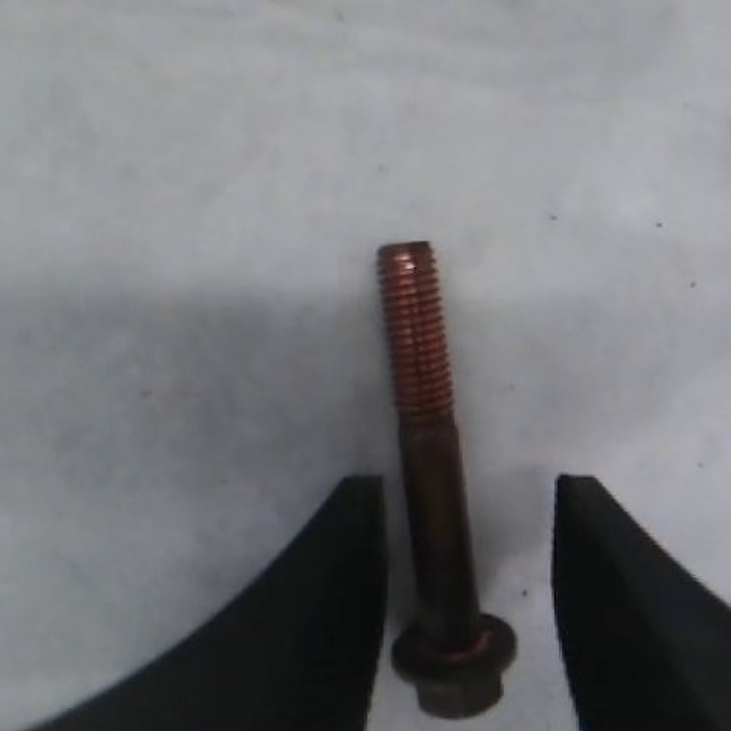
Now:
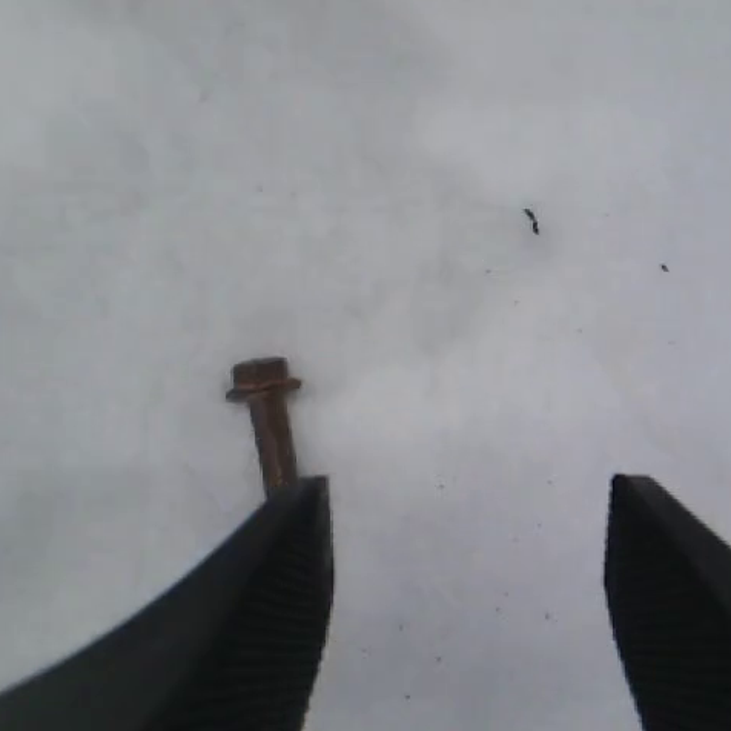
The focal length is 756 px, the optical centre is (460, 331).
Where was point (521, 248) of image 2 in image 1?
[728, 191]
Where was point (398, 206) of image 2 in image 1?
[546, 69]
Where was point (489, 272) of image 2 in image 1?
[670, 225]
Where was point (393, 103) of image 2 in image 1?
out of view
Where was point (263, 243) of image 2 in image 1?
[281, 87]
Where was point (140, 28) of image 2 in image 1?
out of view
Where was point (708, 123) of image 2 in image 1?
out of view
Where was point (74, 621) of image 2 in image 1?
out of view
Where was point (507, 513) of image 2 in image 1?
hidden
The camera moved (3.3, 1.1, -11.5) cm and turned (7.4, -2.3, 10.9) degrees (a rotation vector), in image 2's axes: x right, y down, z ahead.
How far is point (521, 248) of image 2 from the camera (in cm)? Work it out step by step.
Same point in image 1: (728, 191)
Lens distortion: small
Corrected for the turn = (728, 191) rotated by (-7.4, 2.3, -10.9) degrees = (735, 238)
Shift in x = 735 - 521 = 214 px
Pixels from centre = 735 - 460 = 275 px
Depth = (focal length × move right - pixels from centre × move ahead) / shift = (756 × 3.3 - 275 × (-11.5)) / 214 = (2494.8 - (-3162.5)) / 214 = 5657.3 / 214 = 26.4 cm
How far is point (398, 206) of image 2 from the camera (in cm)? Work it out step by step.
Same point in image 1: (546, 69)
Lens distortion: small
Corrected for the turn = (546, 69) rotated by (-7.4, 2.3, -10.9) degrees = (533, 159)
Shift in x = 533 - 398 = 135 px
Pixels from centre = 533 - 460 = 73 px
Depth = (focal length × move right - pixels from centre × move ahead) / shift = (756 × 3.3 - 73 × (-11.5)) / 135 = (2494.8 - (-839.5)) / 135 = 3334.3 / 135 = 24.7 cm
